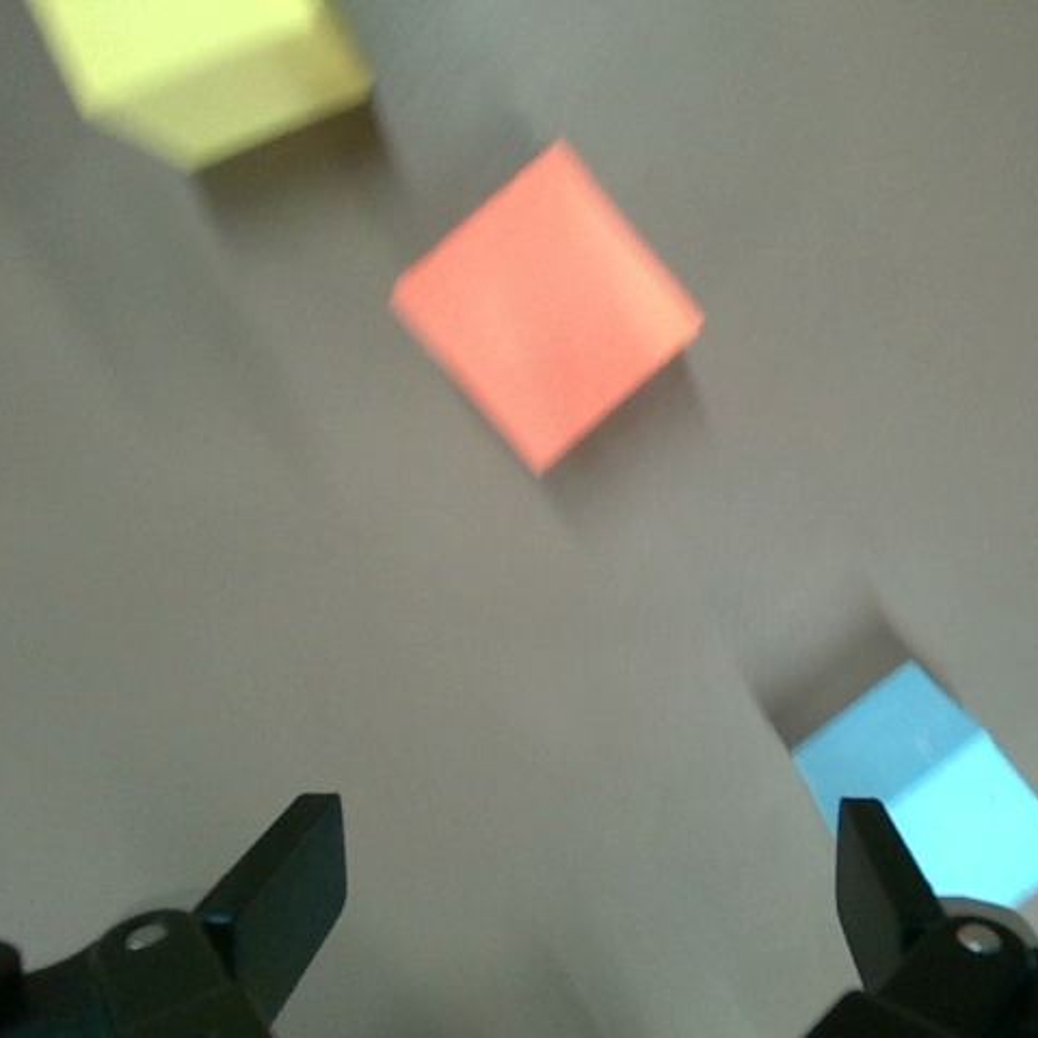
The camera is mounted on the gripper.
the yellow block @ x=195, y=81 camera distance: 215 mm.
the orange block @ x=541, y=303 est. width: 61 mm.
